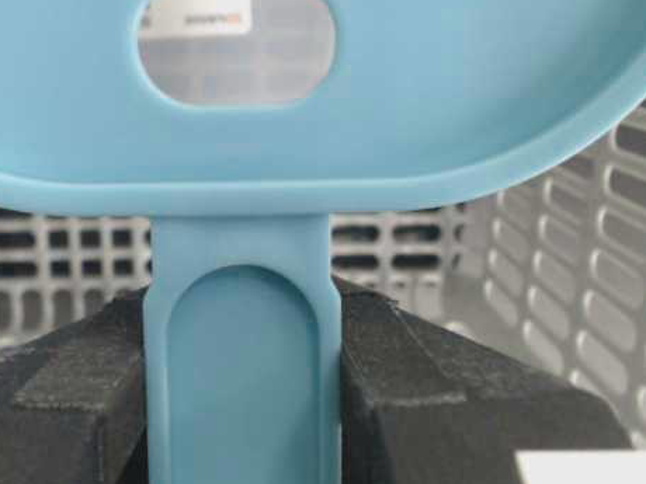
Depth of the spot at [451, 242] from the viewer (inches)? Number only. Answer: 16.4
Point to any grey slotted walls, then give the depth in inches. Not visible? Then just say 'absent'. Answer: [591, 285], 12.7 inches
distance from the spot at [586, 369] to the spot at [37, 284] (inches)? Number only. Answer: 9.6
